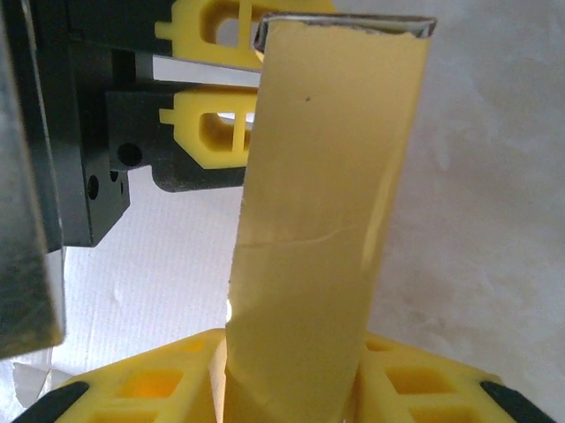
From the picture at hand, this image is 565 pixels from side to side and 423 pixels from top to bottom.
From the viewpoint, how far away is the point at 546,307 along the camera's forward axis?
0.17 meters

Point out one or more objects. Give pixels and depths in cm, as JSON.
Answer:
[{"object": "box", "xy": [326, 159], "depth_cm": 6.2}]

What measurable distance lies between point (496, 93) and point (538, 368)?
13.6 centimetres

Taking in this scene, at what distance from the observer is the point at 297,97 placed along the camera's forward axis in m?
0.06

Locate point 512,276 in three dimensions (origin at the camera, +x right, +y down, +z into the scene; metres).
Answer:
(0.113, 0.030, 0.169)

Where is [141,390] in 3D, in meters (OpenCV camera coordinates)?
(-0.029, 0.036, 0.071)

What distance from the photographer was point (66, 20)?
75 millimetres

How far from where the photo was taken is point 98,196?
0.10 meters

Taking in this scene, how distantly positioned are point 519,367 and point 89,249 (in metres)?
0.26

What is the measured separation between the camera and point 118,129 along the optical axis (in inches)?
3.58

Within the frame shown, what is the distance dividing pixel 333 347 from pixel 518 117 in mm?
160

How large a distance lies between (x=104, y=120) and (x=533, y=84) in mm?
184

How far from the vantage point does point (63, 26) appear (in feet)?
0.25

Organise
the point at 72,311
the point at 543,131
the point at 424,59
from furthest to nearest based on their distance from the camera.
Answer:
the point at 72,311, the point at 543,131, the point at 424,59

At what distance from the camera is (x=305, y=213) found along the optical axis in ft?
0.21

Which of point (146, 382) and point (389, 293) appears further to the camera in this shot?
point (389, 293)

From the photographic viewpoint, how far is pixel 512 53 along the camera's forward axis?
164 mm

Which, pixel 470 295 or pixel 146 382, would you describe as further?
pixel 470 295
